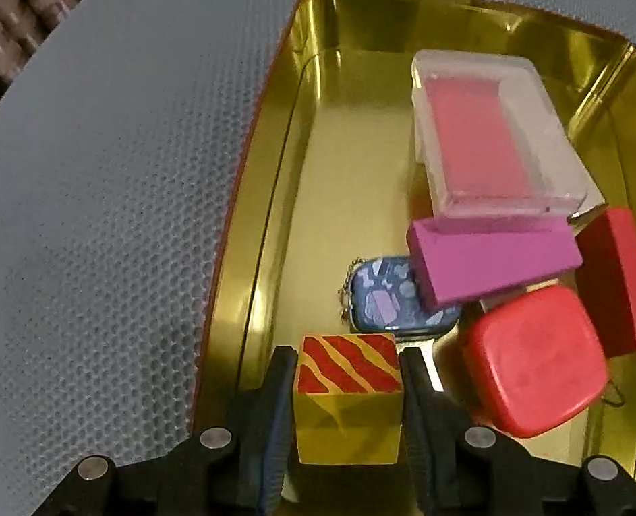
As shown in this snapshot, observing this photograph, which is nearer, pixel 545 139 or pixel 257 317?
pixel 545 139

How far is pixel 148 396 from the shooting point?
181mm

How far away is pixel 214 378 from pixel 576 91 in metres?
0.241

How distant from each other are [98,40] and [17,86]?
3.62 inches

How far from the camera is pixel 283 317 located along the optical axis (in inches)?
7.22

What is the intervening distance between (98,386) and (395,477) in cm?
14.9

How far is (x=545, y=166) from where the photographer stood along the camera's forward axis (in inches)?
5.43

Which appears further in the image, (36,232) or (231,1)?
(231,1)

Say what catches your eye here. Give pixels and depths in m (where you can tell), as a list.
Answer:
- pink insert (494, 139): 0.146 m
- gold tray (257, 227): 0.177 m
- red block (622, 287): 0.133 m
- red rounded box (534, 358): 0.125 m
- chain (345, 290)
- purple block (494, 261): 0.140 m

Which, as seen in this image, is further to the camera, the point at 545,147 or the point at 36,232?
the point at 36,232

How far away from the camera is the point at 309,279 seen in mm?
188

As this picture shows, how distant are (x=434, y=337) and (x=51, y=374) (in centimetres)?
19.8

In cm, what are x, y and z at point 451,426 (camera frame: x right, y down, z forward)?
(2.9, 3.8, 8.4)

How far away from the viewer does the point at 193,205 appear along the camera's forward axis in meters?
0.212

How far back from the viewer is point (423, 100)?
156mm

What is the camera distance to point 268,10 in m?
0.263

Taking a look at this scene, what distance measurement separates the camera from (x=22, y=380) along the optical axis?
189mm

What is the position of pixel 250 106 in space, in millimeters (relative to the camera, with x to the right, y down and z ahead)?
(-40, -88, 230)
